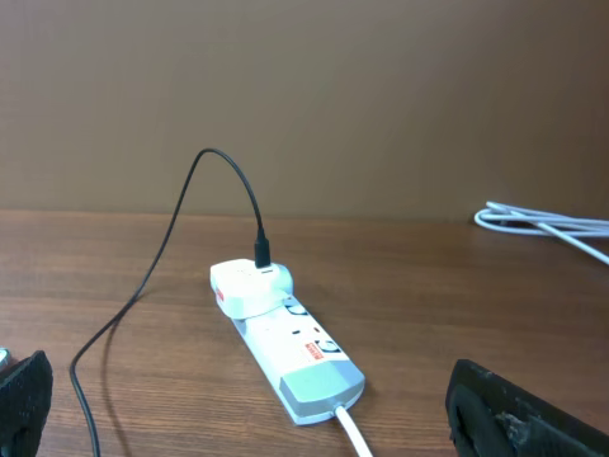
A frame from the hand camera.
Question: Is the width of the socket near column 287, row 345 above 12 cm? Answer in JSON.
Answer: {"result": false}

